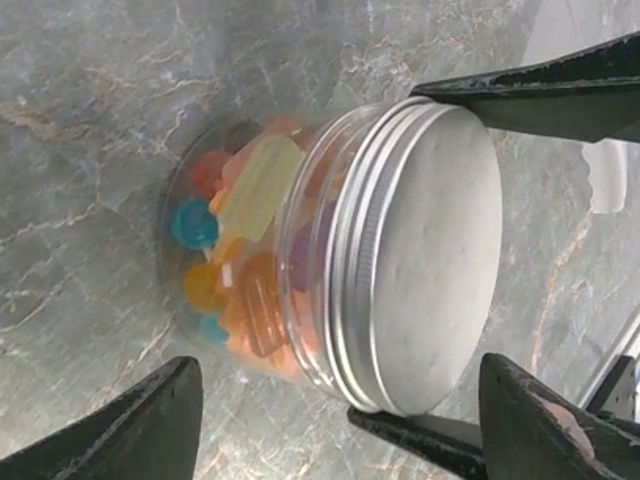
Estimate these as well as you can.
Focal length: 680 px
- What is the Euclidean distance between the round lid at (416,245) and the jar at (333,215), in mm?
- Around 23 millimetres
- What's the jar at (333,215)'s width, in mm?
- Around 70 millimetres
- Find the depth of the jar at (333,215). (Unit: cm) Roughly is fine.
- Around 16 centimetres
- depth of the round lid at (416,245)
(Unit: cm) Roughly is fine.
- Around 17 centimetres
